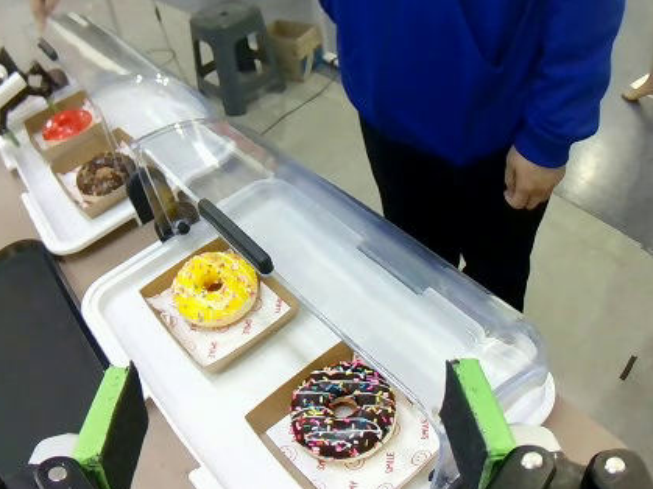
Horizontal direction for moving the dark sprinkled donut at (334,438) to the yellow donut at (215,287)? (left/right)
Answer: Left.
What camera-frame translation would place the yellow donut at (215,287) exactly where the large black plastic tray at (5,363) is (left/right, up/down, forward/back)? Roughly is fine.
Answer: 0.26 metres to the left, then 0.10 metres down, then 0.03 metres back.
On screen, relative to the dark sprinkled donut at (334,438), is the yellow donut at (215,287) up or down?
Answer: Up.
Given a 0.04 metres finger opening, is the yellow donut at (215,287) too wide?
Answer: Yes.
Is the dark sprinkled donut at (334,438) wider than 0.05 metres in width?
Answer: Yes.
